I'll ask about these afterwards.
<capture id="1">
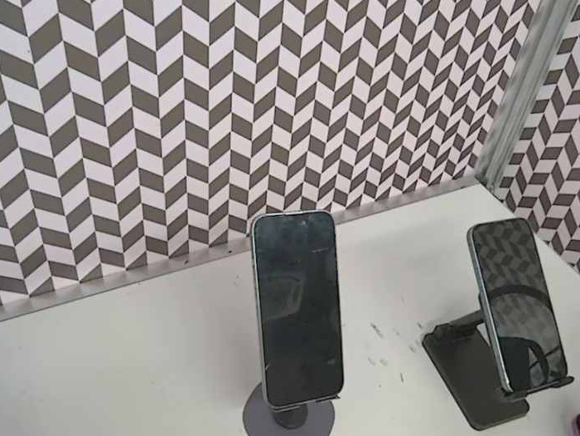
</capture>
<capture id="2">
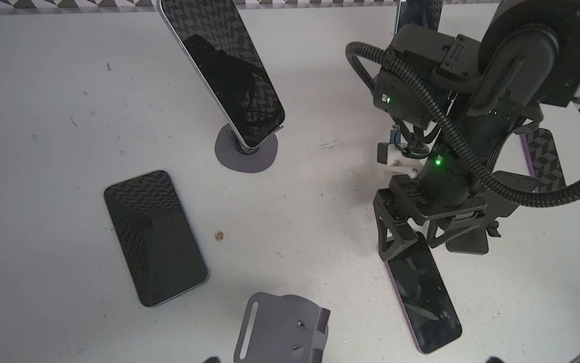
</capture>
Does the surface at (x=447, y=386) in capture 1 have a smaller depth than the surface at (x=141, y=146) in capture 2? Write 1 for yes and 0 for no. 0
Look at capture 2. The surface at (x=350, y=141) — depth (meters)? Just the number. 0.435
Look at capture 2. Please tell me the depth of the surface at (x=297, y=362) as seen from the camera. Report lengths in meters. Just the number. 0.234
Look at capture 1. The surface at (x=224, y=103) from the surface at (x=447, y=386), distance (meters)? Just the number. 0.350
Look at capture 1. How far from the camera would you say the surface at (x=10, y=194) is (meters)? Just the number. 0.530
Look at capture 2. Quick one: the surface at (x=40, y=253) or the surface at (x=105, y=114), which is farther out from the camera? surface at (x=105, y=114)
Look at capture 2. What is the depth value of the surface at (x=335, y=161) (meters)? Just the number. 0.416
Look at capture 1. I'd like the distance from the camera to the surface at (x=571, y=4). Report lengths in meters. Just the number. 0.736
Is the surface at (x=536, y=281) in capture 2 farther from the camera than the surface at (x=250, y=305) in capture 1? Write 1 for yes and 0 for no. 0
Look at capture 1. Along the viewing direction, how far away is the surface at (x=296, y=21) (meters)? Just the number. 0.583
